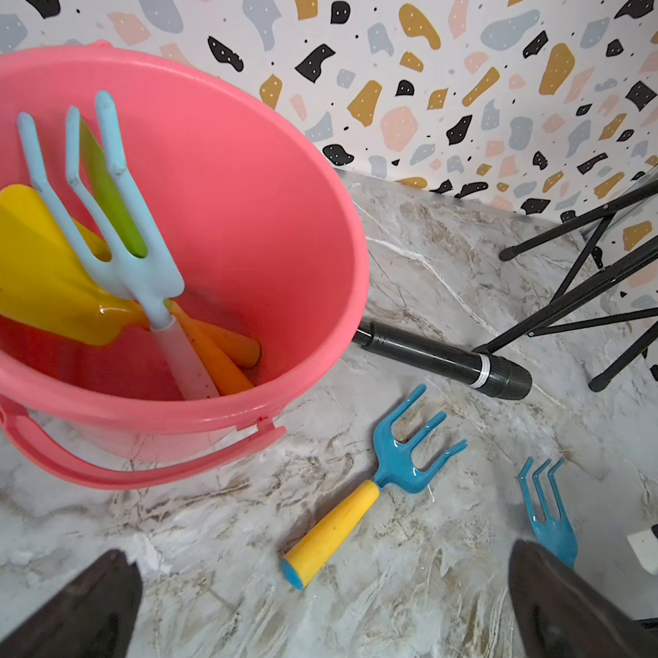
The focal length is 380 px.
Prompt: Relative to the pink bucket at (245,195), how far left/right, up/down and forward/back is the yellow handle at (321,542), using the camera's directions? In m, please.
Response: right by 0.055m, down by 0.244m, forward by 0.024m

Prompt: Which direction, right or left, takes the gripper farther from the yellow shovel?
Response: right

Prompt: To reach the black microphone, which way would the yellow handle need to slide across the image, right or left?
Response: right

